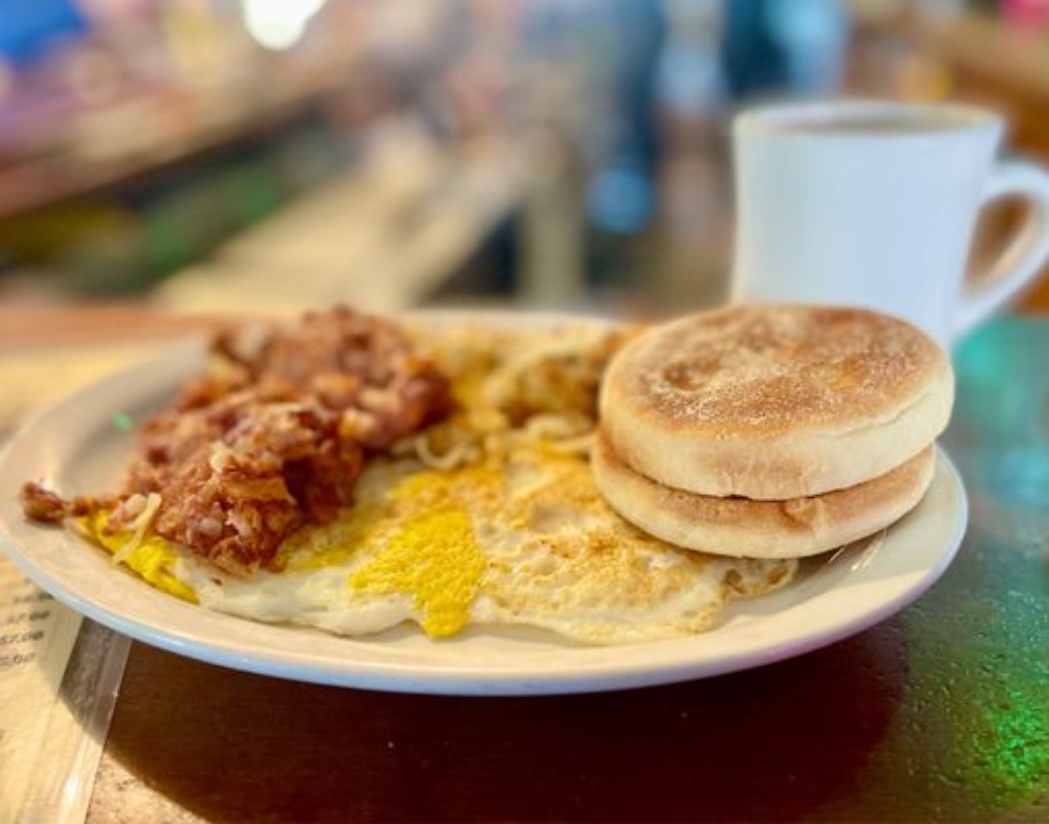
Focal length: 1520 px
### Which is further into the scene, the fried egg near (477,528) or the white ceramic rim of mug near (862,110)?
the white ceramic rim of mug

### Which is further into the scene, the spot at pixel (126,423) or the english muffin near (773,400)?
the spot at pixel (126,423)

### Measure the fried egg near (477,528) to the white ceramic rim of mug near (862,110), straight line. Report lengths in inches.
roughly 9.1 inches

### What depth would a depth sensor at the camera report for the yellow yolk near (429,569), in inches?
roughly 14.9 inches

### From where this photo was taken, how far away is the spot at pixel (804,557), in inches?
roughly 14.8 inches

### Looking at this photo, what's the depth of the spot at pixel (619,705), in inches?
roughly 14.0 inches

